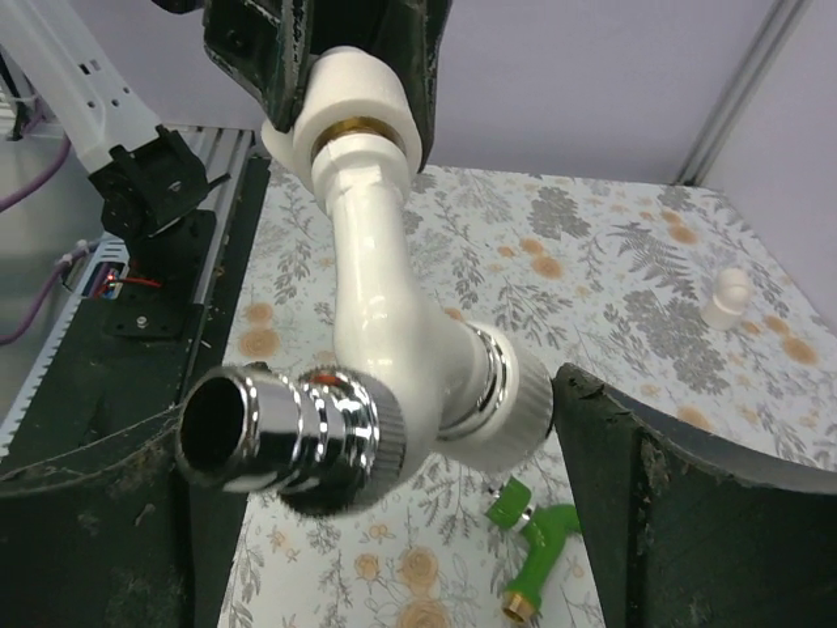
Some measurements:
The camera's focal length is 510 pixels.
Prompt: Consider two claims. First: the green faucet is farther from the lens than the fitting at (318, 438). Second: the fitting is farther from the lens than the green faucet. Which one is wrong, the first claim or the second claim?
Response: The second claim

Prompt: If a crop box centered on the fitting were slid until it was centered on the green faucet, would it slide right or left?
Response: Right

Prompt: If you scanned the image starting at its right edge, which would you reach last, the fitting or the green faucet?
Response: The fitting

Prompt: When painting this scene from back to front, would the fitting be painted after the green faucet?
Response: Yes

